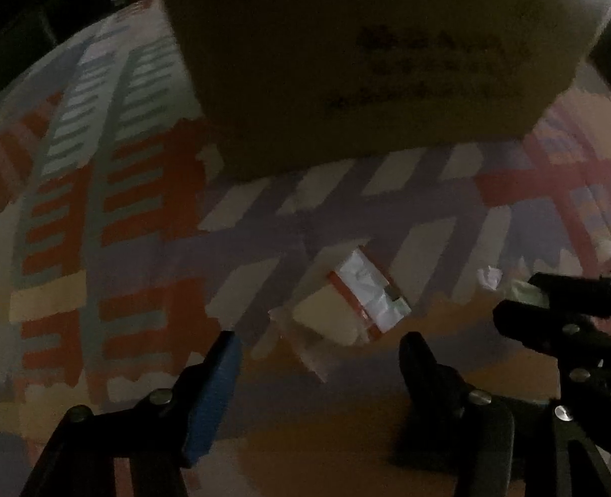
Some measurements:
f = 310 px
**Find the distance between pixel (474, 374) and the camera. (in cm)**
Roughly 13.6 centimeters.

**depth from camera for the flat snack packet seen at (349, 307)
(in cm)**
It's roughly 14.5 centimeters from the lens.

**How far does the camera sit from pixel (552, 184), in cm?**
About 17.7 centimeters.

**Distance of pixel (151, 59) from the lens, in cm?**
About 25.4 centimeters from the camera.

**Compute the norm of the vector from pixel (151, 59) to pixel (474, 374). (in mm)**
Close to 388 millimeters.

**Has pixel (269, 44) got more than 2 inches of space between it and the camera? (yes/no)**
yes

